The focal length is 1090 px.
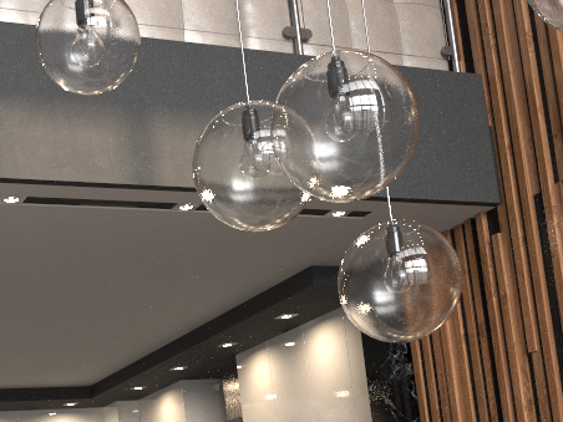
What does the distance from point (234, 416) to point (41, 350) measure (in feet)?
5.08

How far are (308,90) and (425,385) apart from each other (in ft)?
12.7

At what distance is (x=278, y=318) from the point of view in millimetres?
6319

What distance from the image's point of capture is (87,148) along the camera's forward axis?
13.6 feet

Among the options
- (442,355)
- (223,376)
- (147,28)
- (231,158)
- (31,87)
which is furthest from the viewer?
(223,376)

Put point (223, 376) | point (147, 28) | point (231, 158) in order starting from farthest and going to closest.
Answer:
point (223, 376) → point (147, 28) → point (231, 158)

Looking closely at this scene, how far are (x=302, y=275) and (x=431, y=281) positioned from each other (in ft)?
12.1

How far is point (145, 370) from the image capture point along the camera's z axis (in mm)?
7451

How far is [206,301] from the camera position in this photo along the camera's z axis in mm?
6154

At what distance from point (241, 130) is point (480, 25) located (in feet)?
11.5

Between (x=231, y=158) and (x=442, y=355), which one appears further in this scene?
(x=442, y=355)

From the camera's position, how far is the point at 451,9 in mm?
5391

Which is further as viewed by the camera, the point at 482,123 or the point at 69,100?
the point at 482,123

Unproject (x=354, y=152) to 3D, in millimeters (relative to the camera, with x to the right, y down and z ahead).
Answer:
(110, -86, 1754)

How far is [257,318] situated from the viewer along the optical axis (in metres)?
6.26

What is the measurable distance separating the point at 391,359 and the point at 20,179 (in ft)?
7.58

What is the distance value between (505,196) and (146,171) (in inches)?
68.1

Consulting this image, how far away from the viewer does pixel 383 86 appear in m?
1.77

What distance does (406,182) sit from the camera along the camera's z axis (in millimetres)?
4853

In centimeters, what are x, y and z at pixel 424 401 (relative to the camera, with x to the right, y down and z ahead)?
(71, 94, 543)

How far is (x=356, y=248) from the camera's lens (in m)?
2.15

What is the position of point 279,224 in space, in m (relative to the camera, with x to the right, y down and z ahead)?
(0.00, 0.03, 2.09)

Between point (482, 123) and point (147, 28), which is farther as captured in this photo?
point (482, 123)
